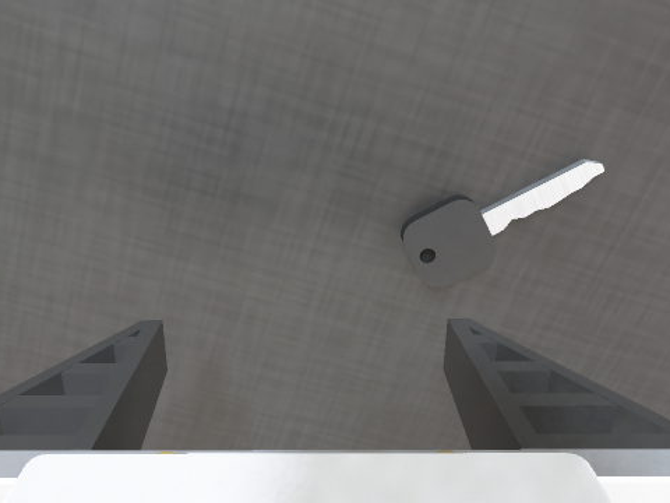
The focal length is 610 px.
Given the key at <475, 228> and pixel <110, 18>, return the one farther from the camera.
the key at <475, 228>
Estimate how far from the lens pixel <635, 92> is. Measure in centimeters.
14.3 cm
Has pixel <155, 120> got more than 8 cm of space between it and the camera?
yes
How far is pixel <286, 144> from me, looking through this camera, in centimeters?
14.2 cm
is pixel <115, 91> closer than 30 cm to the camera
yes
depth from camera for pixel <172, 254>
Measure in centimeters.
15.1 cm
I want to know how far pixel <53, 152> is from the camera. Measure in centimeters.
13.9 cm
